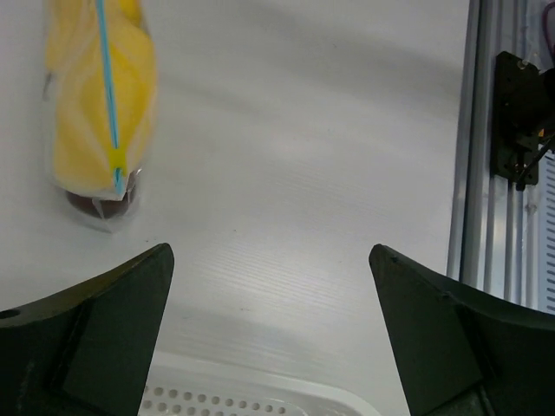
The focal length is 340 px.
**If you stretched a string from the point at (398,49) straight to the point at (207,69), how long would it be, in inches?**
About 10.1 inches.

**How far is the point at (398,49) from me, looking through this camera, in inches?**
About 17.5 inches.

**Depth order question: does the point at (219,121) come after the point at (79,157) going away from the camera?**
Yes.

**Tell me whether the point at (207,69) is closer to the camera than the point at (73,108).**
No.

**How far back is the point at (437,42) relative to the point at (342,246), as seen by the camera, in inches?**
About 4.6 inches.

